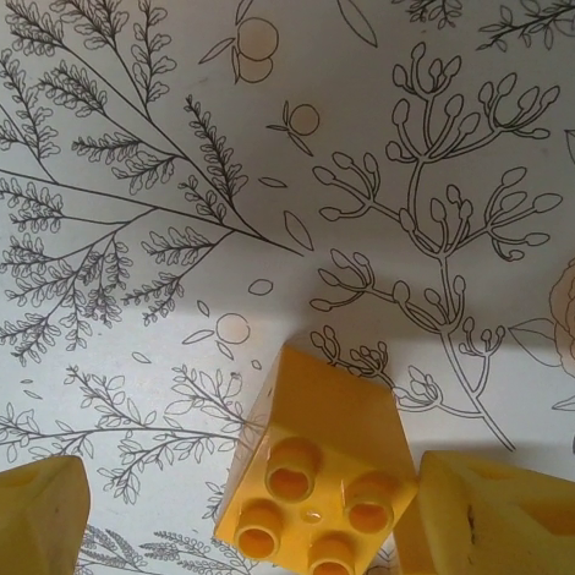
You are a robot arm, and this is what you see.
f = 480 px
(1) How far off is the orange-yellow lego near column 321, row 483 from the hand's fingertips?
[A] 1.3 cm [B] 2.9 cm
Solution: A
